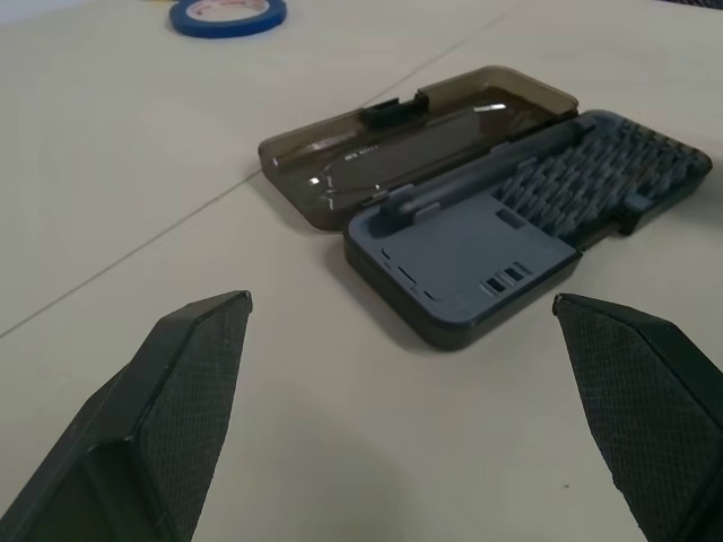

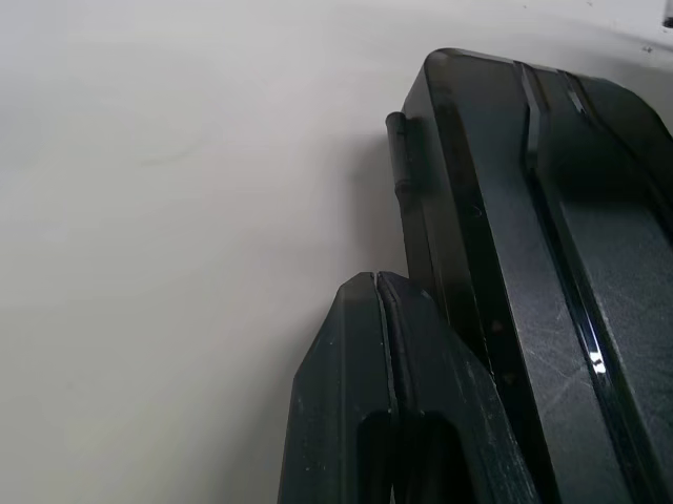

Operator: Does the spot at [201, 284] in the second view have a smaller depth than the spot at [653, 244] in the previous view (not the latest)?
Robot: yes
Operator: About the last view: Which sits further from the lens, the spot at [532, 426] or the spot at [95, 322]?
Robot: spot at [95, 322]
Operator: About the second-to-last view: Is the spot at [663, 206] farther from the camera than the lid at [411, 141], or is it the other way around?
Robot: lid at [411, 141]
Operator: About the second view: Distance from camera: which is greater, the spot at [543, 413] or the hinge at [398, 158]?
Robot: hinge at [398, 158]
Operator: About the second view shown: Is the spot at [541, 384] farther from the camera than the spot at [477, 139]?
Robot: no
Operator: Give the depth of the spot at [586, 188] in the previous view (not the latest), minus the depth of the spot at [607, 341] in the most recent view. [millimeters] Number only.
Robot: 147
